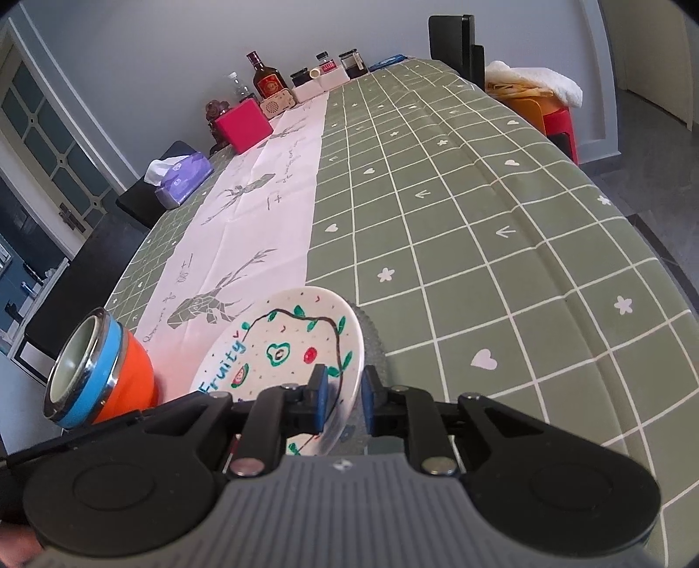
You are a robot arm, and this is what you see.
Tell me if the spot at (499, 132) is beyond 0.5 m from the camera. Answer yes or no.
no
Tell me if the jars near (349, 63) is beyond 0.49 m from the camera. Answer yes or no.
yes
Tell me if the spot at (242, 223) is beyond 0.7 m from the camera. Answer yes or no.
no
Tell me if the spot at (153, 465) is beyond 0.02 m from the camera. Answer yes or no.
yes
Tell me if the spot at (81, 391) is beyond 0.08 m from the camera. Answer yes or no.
yes
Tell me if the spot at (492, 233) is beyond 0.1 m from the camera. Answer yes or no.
yes
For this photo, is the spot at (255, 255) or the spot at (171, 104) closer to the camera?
spot at (255, 255)
